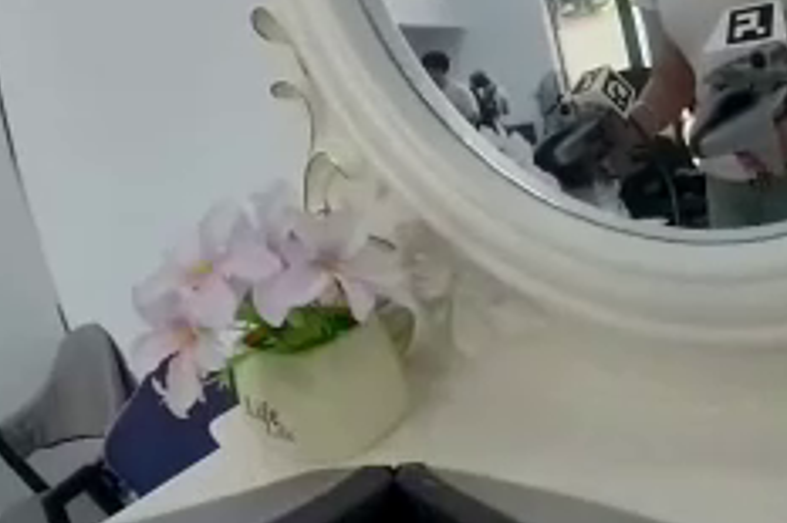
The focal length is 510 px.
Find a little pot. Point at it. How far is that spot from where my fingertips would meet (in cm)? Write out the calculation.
Where the fingertips would meet: pixel (362, 465), depth ≈ 10.7 cm
Little pot: pixel (319, 393), depth ≈ 30.5 cm
Forward = object depth − fingertip depth = 30.5 − 10.7 = 19.8 cm
Right of the fingertips ≈ -3.9 cm
Down from the fingertips ≈ 5.1 cm
Distance = √(forward² + right² + down²) = √(19.8² + (-3.9)² + 5.1²) = 20.8 cm
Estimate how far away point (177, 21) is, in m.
0.503
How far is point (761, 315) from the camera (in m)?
0.222
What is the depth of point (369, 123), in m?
0.346
